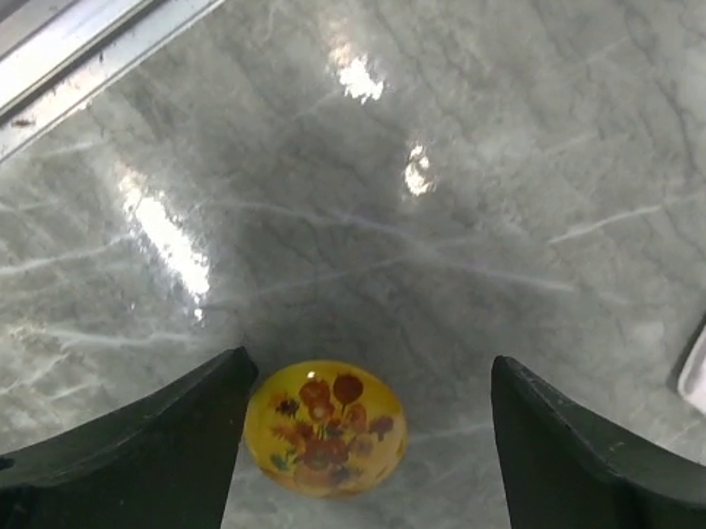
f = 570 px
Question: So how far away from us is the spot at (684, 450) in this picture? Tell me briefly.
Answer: The depth is 161mm.

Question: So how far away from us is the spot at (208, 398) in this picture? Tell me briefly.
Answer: The depth is 118mm.

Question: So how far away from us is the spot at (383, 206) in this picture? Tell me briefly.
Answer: The depth is 146mm.

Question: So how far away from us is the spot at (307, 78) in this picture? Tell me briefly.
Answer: The depth is 140mm.

